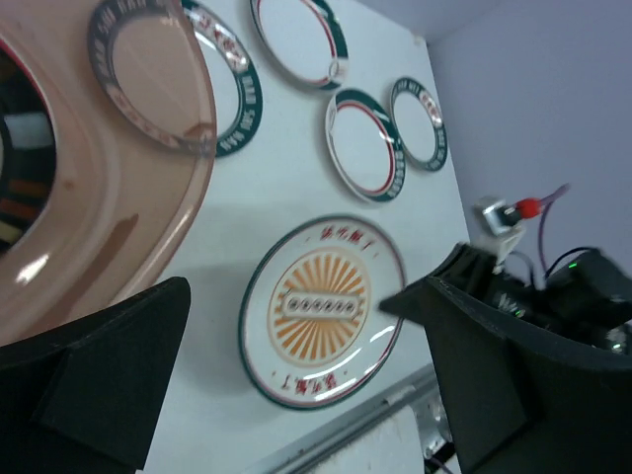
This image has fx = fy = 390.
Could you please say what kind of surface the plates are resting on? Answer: A plain white surface
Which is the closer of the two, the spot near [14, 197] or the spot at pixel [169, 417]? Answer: The spot near [14, 197].
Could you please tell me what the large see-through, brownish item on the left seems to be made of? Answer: It seems to be made of translucent plastic.
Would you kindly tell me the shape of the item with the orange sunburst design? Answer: It is round, like a flat disc.
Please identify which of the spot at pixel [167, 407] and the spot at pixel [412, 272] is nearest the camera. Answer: The spot at pixel [167, 407].
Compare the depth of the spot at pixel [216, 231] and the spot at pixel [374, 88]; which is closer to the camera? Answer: The spot at pixel [216, 231].
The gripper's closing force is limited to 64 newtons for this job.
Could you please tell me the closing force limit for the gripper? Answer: The gripper's closing force is limited to 64 newtons.
